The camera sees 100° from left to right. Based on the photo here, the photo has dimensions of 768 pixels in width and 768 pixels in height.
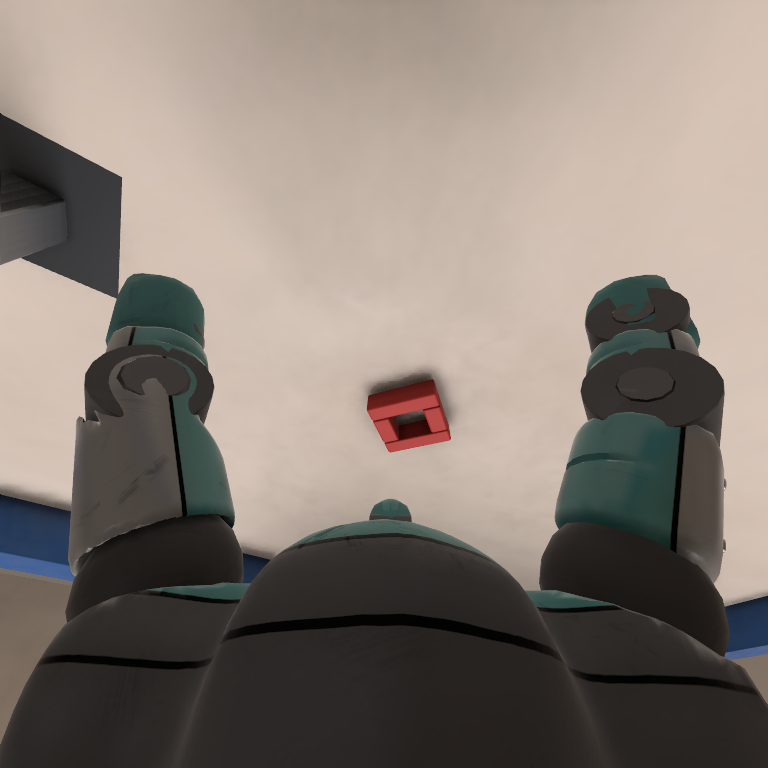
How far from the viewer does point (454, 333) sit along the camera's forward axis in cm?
24.4

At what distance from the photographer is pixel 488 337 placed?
245mm

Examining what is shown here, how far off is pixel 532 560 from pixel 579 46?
1.833 ft

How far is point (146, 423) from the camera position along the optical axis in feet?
0.201

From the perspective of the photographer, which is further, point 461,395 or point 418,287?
point 461,395

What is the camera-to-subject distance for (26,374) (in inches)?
11.07

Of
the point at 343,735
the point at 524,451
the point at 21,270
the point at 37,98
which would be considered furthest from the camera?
the point at 524,451

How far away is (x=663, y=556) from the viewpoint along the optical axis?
48mm

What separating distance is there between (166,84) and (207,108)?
2.0cm

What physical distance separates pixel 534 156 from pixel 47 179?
0.277m

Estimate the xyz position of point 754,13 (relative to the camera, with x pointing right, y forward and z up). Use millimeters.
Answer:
(161, 140, 161)

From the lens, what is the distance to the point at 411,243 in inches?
8.02

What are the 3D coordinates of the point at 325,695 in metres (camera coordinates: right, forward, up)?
(-0.004, 0.023, -0.022)

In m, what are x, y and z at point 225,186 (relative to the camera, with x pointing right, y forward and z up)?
(-0.092, 0.187, 0.114)

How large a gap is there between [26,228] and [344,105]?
185mm

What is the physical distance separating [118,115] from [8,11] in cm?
4.8

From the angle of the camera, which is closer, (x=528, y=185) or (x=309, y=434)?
(x=528, y=185)

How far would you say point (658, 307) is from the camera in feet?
0.259

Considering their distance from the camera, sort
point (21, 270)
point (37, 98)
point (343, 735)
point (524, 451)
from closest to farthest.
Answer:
point (343, 735)
point (37, 98)
point (21, 270)
point (524, 451)

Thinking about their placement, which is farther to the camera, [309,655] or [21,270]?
[21,270]

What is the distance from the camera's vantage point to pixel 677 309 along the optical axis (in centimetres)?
7.6

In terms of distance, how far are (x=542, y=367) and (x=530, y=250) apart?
0.098m

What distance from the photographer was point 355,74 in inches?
6.12
